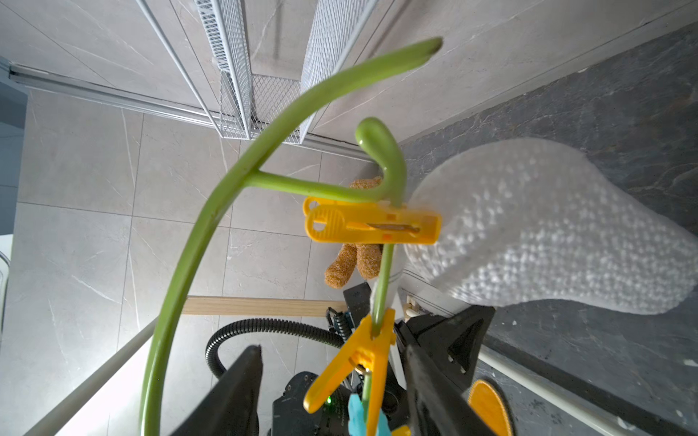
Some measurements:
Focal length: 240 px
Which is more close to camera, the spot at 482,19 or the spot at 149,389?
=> The spot at 149,389
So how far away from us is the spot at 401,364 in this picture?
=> 21.9 centimetres
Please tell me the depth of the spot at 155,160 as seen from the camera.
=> 67.5 centimetres
